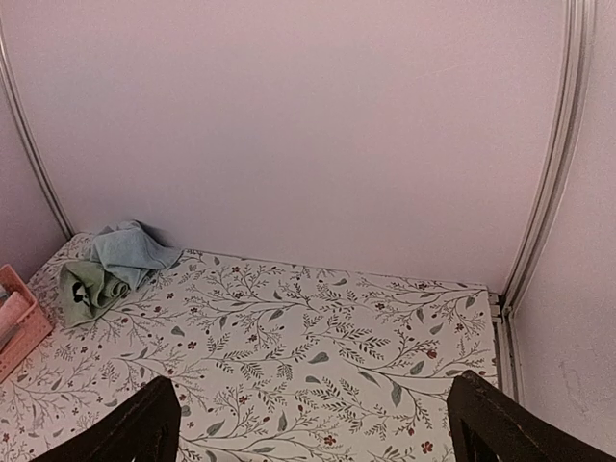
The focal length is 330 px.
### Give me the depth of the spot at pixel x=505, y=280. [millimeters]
Roughly 533 millimeters.

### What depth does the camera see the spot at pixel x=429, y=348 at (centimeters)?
Roughly 46.2 centimeters.

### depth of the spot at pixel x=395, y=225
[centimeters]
Roughly 53.7 centimeters.

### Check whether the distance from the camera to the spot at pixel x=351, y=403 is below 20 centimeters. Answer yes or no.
No.

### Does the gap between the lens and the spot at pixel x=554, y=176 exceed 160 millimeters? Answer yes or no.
Yes.

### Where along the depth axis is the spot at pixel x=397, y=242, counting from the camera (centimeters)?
Roughly 55.5 centimeters.

